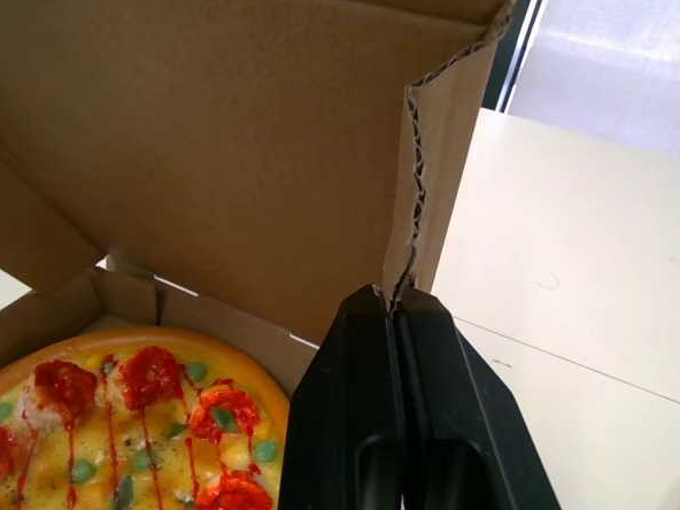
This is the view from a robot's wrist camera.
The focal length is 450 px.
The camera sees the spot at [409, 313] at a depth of 7.7 cm.
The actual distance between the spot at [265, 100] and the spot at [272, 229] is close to 5.3 cm.
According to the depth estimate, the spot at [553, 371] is 29.4 cm from the camera.
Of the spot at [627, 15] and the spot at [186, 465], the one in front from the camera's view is the spot at [186, 465].
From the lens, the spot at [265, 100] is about 11.0 cm away.
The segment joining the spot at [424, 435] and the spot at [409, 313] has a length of 2.2 cm.
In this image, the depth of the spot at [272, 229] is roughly 15.3 cm.
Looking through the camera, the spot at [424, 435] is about 6.0 cm away.
